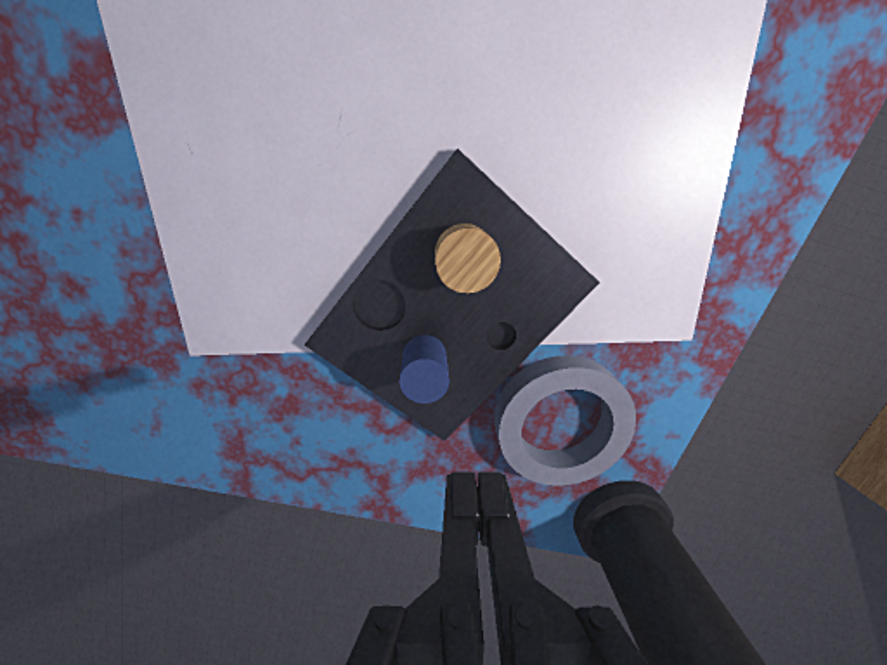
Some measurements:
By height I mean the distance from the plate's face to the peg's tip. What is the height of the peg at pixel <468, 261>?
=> 3.1 cm
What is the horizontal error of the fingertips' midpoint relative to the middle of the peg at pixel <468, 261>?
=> 4.5 cm
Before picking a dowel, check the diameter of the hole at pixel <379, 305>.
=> 3.9 cm
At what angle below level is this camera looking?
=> 69°
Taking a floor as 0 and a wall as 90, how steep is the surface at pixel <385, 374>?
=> 0°
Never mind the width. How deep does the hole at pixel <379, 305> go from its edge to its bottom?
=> 0.6 cm
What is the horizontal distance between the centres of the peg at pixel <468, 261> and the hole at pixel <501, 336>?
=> 7.0 cm
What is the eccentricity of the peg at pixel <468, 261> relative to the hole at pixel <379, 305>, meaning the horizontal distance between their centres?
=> 7.2 cm
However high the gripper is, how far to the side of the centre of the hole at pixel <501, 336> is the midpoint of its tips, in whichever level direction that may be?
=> 4.7 cm
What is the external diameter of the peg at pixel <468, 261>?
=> 4.1 cm
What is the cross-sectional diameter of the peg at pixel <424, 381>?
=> 3.3 cm
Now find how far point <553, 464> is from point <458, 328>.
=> 14.9 cm
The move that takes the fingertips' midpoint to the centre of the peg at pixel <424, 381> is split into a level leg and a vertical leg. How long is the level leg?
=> 3.9 cm
